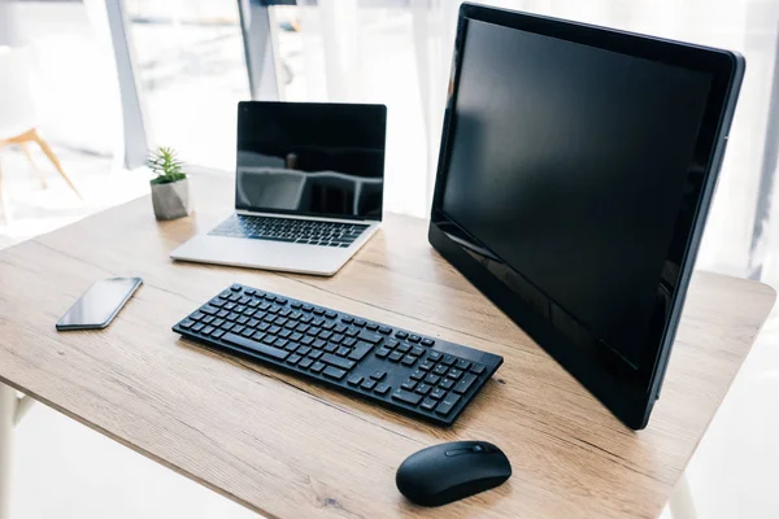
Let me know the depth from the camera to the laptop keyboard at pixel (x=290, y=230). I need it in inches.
70.0 in
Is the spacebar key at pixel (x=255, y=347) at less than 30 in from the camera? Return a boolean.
false
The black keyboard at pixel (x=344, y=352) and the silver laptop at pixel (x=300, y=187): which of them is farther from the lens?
the silver laptop
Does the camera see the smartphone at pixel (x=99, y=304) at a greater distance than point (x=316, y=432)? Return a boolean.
true
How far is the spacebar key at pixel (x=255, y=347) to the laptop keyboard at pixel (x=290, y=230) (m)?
0.378 m
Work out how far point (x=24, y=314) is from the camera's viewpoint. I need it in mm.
1570 mm
